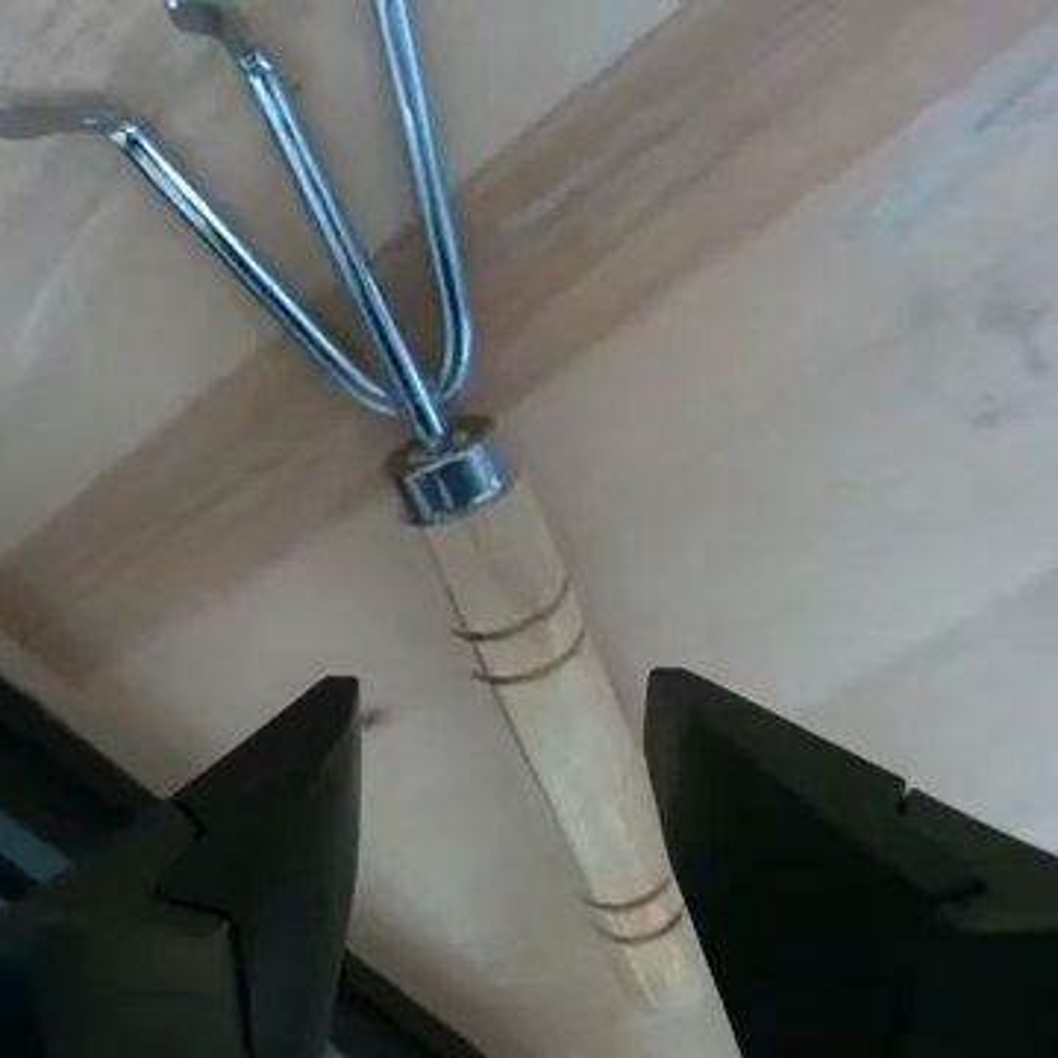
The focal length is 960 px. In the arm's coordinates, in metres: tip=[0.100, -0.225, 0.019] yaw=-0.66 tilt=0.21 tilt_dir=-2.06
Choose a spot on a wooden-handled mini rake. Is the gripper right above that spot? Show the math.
Wooden-handled mini rake: pixel (474, 512)
Going straight down, the gripper lands at: (485, 646)
Error right in the image ≈ -0.002 m
Error up in the image ≈ 0.019 m
Image right, in the arm's axes = (cos(yaw), sin(yaw)) = (cos(-0.66), sin(-0.66)) = (0.790, -0.613)
Image up, in the arm's axes = (-sin(yaw), cos(yaw)) = (0.613, 0.790)
Move = error right * image right + error up * image up = -0.002 * (0.790, -0.613) + 0.019 * (0.613, 0.790) = (0.010, 0.016) m
New position = tip + move = (0.100, -0.225) + (0.010, 0.016) = (0.110, -0.209) m
Length of the move = sqrt(0.010^2 + 0.016^2) = 0.019 m
Lined up (within 0.02 m)? 0.019 < 0.02, so yes
